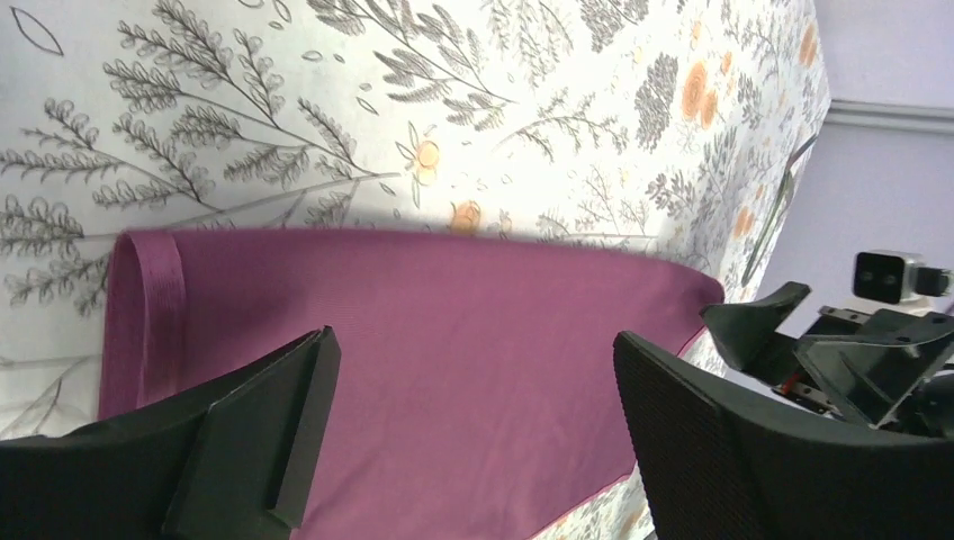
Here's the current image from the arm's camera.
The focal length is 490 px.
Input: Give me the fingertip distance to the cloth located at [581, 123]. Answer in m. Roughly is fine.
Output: Around 0.16 m.
